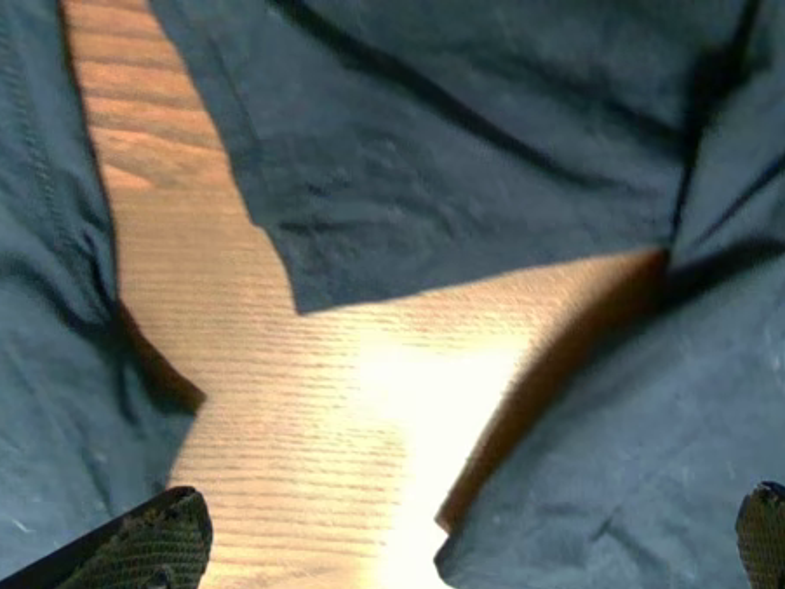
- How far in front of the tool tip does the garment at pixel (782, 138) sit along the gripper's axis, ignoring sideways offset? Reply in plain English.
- About 0.164 m.
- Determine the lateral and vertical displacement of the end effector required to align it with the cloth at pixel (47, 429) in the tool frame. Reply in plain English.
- Move 0.173 m left and 0.069 m down.
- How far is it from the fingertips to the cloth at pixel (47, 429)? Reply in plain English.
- 0.217 m from the fingertips.
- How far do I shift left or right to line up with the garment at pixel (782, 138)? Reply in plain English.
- It comes to 0.124 m right.
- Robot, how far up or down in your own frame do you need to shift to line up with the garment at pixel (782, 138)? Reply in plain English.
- Should be 0.036 m up.
